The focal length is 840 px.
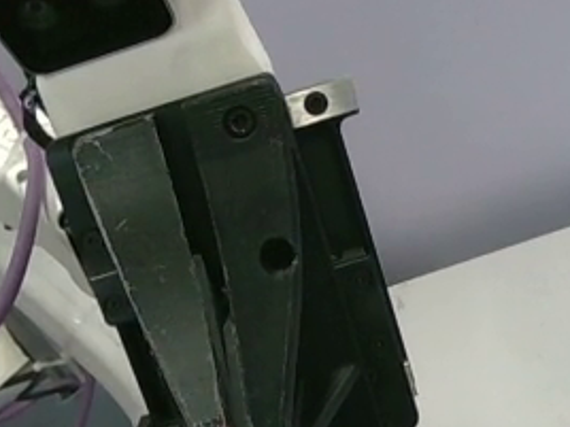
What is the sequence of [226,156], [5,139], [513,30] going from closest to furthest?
[226,156], [5,139], [513,30]

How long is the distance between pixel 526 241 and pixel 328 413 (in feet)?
1.903

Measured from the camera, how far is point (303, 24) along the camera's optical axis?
684 millimetres

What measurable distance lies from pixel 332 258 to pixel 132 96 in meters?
0.061

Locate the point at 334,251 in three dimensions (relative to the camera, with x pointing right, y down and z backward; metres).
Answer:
(0.012, 0.010, -0.205)

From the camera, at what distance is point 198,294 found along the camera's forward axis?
17.3 centimetres

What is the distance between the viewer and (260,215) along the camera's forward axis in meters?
0.177

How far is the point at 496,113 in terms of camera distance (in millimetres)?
723

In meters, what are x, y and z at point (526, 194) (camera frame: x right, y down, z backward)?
(0.219, -0.016, -0.764)

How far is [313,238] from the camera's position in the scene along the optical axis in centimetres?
20.0

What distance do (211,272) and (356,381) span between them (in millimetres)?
48

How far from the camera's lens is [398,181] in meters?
0.761

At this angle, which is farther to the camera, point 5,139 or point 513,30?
point 513,30

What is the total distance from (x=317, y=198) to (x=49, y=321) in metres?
0.339

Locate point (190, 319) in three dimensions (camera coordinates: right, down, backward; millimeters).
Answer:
(-19, 22, -170)

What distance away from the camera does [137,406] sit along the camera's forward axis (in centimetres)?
50.4

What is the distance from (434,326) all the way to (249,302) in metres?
0.543

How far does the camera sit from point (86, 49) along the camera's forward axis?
0.184 metres

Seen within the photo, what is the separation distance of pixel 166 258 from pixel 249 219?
0.77 inches

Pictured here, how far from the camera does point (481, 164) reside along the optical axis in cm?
74.9

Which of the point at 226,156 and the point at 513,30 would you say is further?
the point at 513,30

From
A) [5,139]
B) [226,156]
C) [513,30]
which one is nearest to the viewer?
[226,156]
